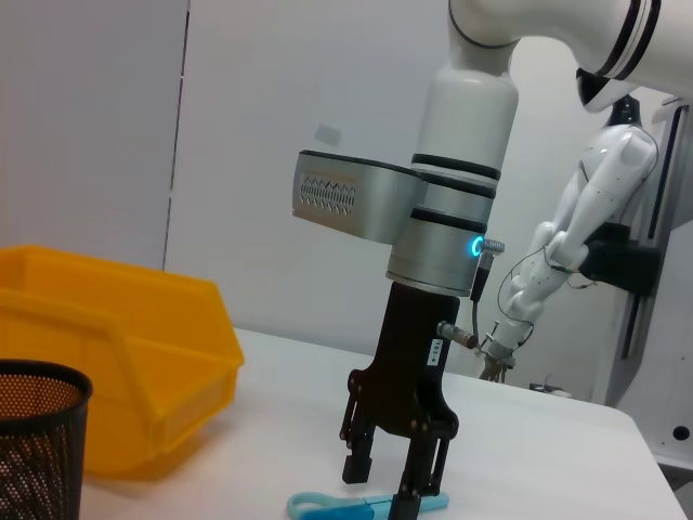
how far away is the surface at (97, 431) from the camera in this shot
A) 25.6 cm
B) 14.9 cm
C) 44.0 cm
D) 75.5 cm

C

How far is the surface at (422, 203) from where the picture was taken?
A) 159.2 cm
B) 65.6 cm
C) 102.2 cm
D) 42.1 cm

D

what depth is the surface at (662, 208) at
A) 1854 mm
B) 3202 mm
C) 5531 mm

A

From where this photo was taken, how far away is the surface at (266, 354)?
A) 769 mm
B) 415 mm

A

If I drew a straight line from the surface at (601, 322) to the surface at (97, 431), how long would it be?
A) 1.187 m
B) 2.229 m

B

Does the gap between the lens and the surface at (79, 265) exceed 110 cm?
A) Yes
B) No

B

